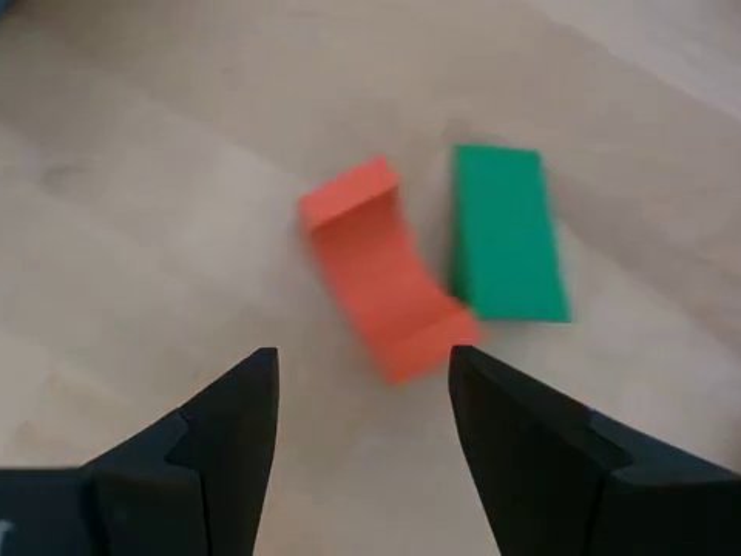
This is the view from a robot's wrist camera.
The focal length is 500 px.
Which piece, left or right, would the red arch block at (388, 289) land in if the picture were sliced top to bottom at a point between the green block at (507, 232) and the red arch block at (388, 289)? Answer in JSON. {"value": "left"}
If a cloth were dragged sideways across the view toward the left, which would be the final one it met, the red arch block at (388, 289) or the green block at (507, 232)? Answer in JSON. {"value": "the red arch block"}
